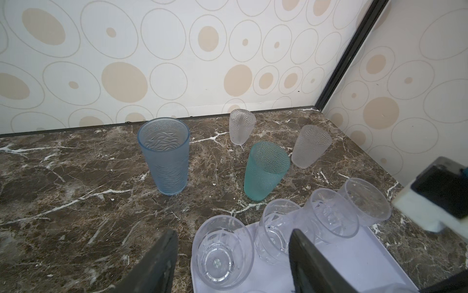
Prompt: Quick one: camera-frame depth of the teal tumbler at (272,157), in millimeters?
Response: Around 347 millimeters.

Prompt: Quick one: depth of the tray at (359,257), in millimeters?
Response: Around 326 millimeters.

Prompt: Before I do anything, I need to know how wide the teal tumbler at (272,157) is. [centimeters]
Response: Around 7.0 centimeters.

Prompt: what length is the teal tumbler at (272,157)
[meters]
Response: Around 0.123 meters.

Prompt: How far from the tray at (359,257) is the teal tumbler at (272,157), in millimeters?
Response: Around 253 millimeters.

